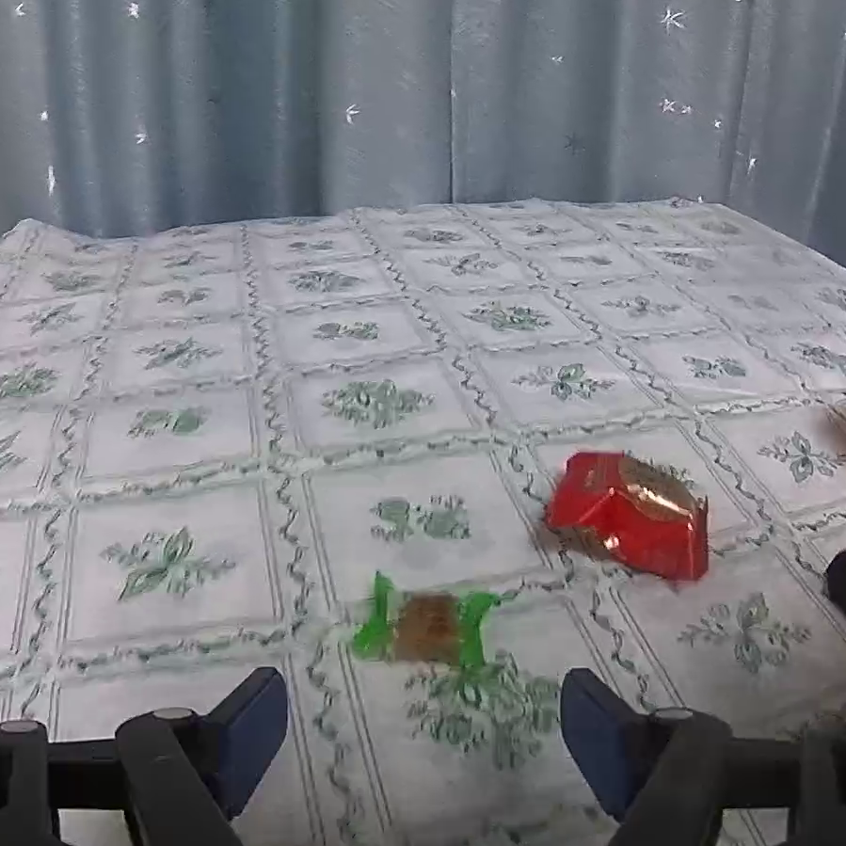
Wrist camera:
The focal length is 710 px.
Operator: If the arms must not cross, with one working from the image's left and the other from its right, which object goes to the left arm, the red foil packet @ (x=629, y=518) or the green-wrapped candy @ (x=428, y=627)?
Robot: the green-wrapped candy
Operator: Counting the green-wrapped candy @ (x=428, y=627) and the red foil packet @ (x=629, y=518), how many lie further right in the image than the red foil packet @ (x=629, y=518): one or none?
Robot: none
